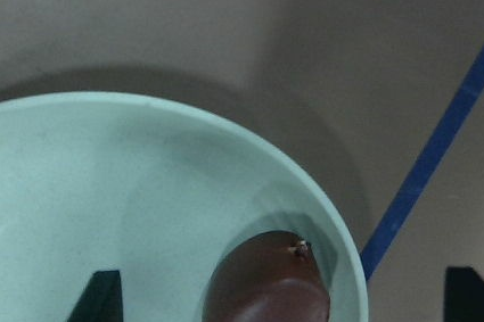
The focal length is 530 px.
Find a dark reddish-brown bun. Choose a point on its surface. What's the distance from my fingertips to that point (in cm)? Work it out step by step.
Where the fingertips would meet: at (279, 280), depth ≈ 16.0 cm
Dark reddish-brown bun: at (267, 306), depth ≈ 17.7 cm
Ahead = object depth - fingertip depth = 17.7 - 16.0 = 1.7 cm
Right of the fingertips ≈ -0.3 cm
Down from the fingertips ≈ 1.5 cm
Total distance = sqrt(ahead^2 + right^2 + down^2) = sqrt(1.7^2 + (-0.3)^2 + 1.5^2) = 2.3 cm
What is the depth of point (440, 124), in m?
0.21
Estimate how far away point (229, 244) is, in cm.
20.7
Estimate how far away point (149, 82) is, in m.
0.19
